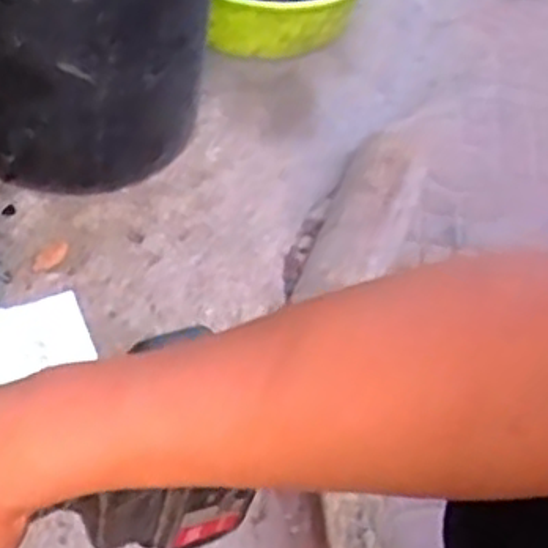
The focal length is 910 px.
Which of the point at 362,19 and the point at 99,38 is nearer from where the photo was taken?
the point at 99,38

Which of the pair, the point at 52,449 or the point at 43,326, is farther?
the point at 43,326

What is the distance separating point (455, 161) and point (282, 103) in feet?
0.839

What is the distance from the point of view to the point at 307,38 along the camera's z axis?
1267 mm

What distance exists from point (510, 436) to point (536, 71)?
1243 millimetres

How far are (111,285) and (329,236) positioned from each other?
0.255m

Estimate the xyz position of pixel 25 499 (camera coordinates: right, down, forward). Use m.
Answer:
(-0.095, 0.086, 0.346)

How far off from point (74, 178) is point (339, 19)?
0.458 metres

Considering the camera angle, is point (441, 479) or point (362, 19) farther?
point (362, 19)

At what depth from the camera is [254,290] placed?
3.370 ft

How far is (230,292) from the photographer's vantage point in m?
1.017

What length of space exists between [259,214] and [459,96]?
0.459m

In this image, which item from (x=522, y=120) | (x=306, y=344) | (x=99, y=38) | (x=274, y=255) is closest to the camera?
(x=306, y=344)

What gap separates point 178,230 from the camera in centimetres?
104.1

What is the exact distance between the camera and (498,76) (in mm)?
1412

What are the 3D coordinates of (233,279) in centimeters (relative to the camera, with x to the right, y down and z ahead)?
(-4.6, 0.5, 102.3)

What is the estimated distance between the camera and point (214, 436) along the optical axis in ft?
1.126

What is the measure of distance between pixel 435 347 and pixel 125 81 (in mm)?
686

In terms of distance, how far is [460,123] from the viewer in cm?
131.6

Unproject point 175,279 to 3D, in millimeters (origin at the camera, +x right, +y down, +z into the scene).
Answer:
(-110, 5, 1000)

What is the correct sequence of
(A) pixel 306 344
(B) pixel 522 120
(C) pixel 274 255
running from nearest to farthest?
(A) pixel 306 344 → (C) pixel 274 255 → (B) pixel 522 120

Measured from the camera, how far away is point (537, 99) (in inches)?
56.09

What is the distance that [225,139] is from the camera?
45.47 inches
